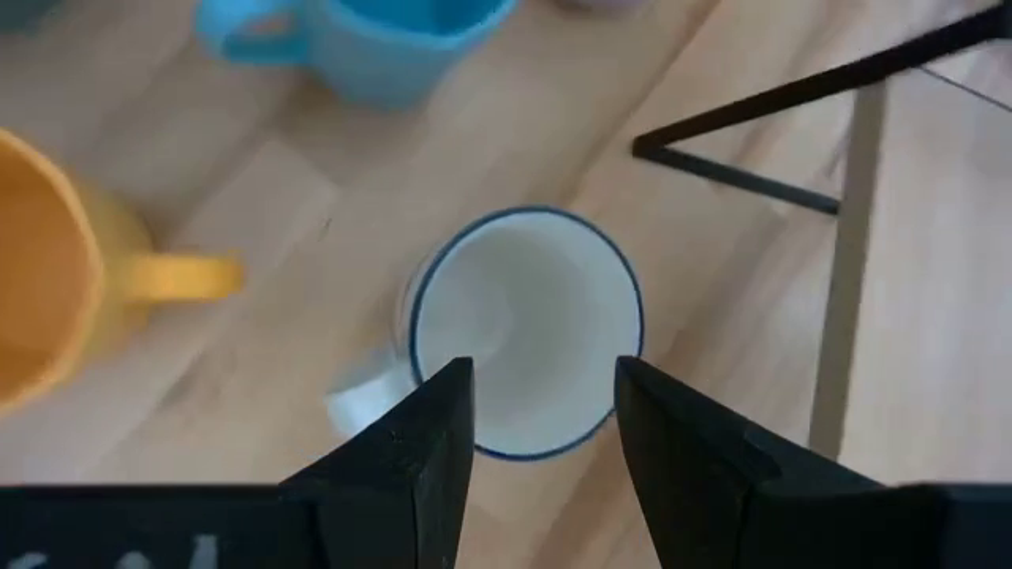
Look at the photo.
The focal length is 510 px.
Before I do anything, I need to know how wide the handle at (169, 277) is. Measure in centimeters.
approximately 1.3 cm
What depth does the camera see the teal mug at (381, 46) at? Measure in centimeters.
approximately 17.1 cm
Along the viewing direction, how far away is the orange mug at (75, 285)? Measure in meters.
approximately 0.211 m
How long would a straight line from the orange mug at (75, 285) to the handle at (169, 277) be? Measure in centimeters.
approximately 9.5 cm
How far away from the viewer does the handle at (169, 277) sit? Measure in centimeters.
approximately 15.5 cm
